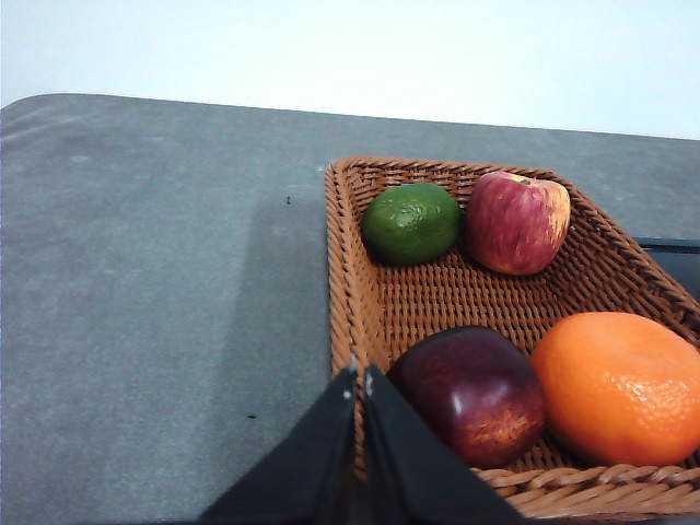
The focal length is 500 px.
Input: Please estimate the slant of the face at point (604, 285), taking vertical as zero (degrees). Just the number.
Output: 27
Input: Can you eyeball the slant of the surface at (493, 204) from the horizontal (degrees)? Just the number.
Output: 65
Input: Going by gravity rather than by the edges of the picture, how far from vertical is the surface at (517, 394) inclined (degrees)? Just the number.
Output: 53
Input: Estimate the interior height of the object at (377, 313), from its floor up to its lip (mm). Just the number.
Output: 55
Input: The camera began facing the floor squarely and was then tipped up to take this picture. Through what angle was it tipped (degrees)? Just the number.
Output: 57
